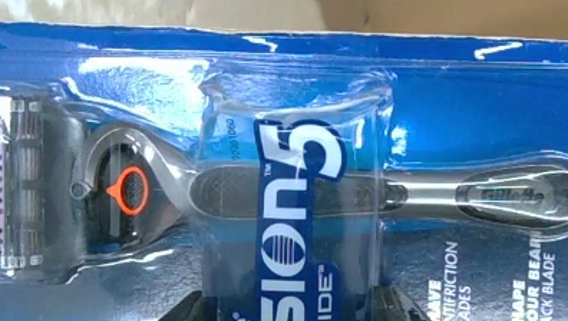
- Estimate the true distance between point [355, 60] and point [423, 17]. No need to be exact. Don't use digits.
- seventeen centimetres
- Estimate the true distance between point [451, 156] and point [319, 128]. No need to be exact. Don't use digits.
- three centimetres
- Estimate the true distance between point [192, 235] and point [71, 2]. No need to be exact. Don't use digits.
- nineteen centimetres
- Compute the depth of point [71, 2] in camera coordinates. No need to be exact. Don't use digits.
- thirty centimetres
- How far does the camera sit from point [319, 128]? No need to be exact. Don't use digits.
- fifteen centimetres
- Of the two, point [423, 17] and point [355, 60], which is closest to the camera?
- point [355, 60]
- So how far away from us is point [451, 156] in this picture? No need to be exact. Don't use digits.
- fifteen centimetres
